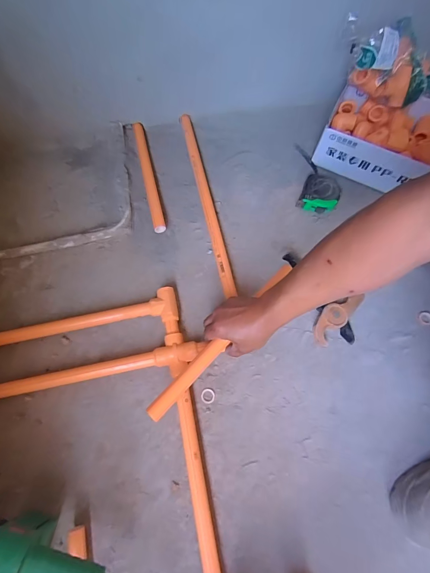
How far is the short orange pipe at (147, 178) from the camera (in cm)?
74.5
